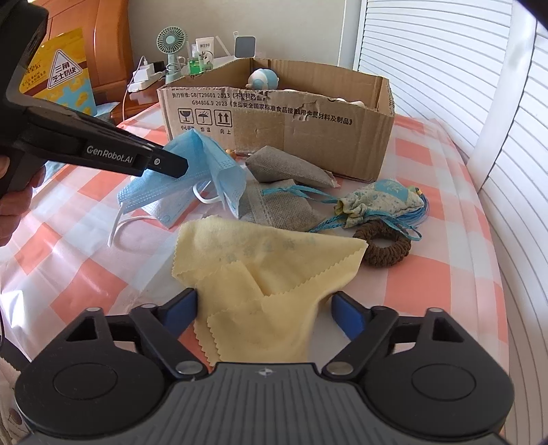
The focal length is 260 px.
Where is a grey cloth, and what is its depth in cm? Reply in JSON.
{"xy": [269, 164], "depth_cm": 20.5}
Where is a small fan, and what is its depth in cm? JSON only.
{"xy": [170, 42], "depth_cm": 60.0}
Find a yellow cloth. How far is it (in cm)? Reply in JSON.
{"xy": [259, 280], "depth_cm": 15.0}
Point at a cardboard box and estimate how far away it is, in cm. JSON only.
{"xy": [339, 136], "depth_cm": 21.0}
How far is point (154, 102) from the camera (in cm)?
57.9
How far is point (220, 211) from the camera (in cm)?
20.5
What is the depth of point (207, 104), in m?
0.230
